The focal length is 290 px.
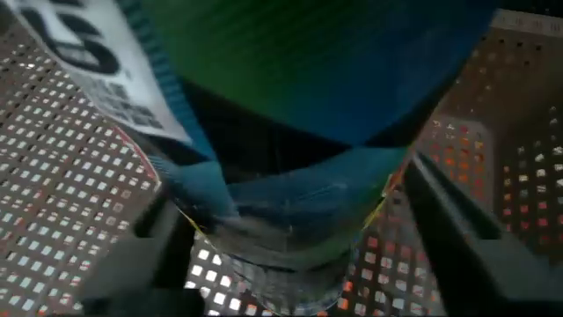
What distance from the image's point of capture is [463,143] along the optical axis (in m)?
0.189

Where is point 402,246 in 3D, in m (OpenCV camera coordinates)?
(0.070, 0.052, 0.174)

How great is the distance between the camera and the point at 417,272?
0.171 m

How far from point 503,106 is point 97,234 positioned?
0.862 feet

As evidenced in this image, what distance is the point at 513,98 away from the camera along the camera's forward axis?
0.562ft

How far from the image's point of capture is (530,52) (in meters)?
0.160

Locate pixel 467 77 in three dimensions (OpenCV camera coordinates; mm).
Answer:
(111, -50, 177)

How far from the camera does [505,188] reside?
0.171 metres

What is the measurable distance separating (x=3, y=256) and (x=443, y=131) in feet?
0.958

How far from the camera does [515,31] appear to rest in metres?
0.159

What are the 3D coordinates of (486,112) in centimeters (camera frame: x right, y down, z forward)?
(12.5, -2.9, 18.1)

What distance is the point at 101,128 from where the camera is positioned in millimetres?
209

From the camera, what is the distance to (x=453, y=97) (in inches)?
7.29

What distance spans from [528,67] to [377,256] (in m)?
0.136

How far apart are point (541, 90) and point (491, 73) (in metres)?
0.027

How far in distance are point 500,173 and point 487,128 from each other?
3.0 cm

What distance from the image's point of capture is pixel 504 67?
6.56 inches
